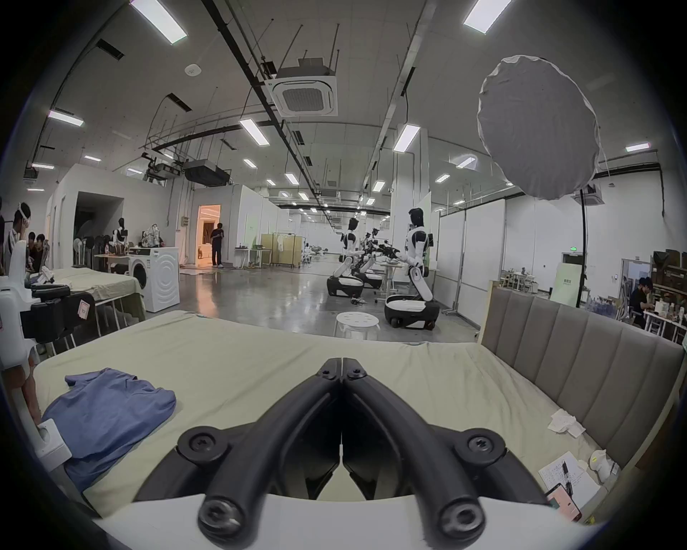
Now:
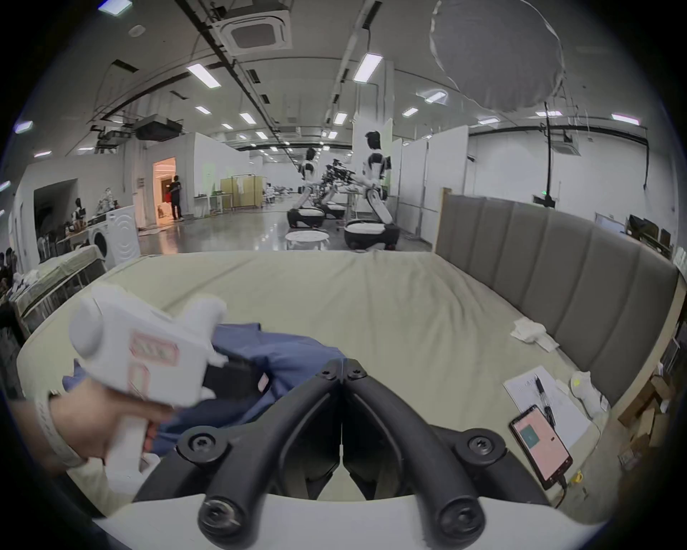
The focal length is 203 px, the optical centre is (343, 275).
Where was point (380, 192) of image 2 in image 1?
[422, 269]
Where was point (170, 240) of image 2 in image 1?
[206, 283]
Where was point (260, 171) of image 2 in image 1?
[298, 229]
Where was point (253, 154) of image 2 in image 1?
[293, 212]
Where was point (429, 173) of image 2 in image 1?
[467, 247]
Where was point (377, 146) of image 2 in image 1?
[420, 223]
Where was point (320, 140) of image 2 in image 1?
[358, 205]
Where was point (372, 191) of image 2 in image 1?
[415, 268]
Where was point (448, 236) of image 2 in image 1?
[495, 329]
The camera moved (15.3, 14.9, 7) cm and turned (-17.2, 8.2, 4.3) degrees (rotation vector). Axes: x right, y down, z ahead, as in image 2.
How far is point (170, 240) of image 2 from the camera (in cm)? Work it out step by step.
Match in image 1: (206, 283)
Lens distortion: too large to triangulate
Estimated depth: about 317.8 cm
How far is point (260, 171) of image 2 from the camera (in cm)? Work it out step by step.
Match in image 1: (298, 229)
Lens distortion: too large to triangulate
Estimated depth: about 676.5 cm
